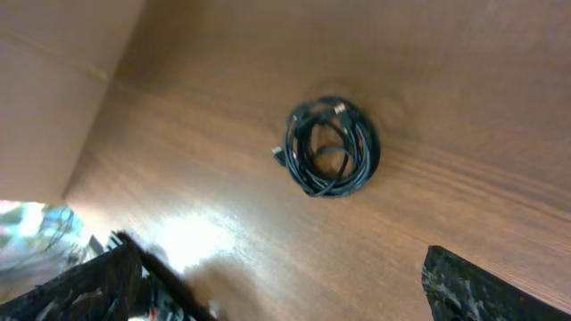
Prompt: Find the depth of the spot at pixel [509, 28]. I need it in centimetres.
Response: Around 33.0 cm.

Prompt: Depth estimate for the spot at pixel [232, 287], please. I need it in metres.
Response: It's about 0.452 m away.

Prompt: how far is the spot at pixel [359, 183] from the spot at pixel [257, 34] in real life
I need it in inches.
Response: Best guess: 14.5 in.

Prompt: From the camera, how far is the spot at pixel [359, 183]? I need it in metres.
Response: I'd say 0.364 m.

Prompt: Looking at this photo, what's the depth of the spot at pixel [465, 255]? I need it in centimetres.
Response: About 30.2 cm from the camera.

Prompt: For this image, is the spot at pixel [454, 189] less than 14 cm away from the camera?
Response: no

